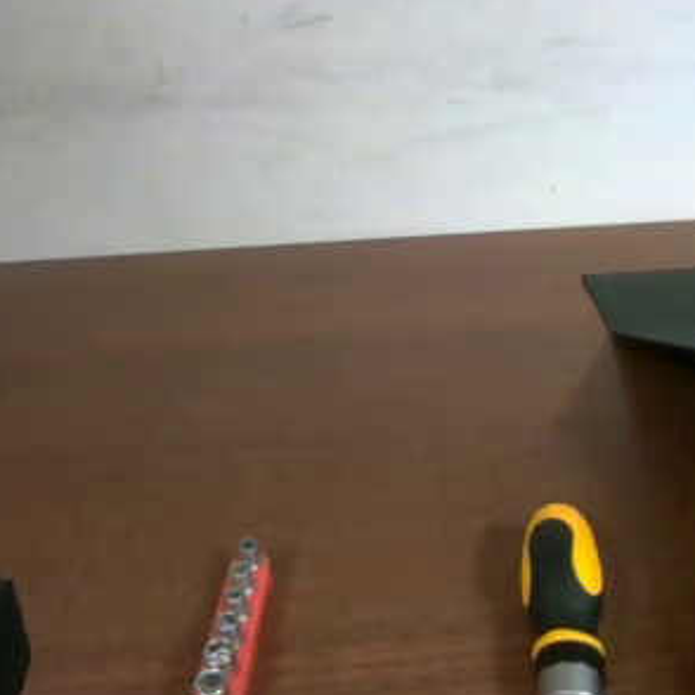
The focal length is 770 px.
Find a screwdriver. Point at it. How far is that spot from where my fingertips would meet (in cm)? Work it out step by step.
Where the fingertips would meet: at (384, 614), depth: about 9.5 cm
Screwdriver: at (561, 554), depth: about 28.8 cm
Ahead = object depth - fingertip depth = 28.8 - 9.5 = 19.3 cm
Right of the fingertips: about 6.5 cm
Down from the fingertips: about 4.6 cm
Total distance = sqrt(ahead^2 + right^2 + down^2) = sqrt(19.3^2 + 6.5^2 + 4.6^2) = 20.9 cm
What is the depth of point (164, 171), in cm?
58.3
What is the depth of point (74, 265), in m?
0.60
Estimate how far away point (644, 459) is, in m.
0.38
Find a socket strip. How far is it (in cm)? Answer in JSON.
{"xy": [218, 693], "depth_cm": 25.3}
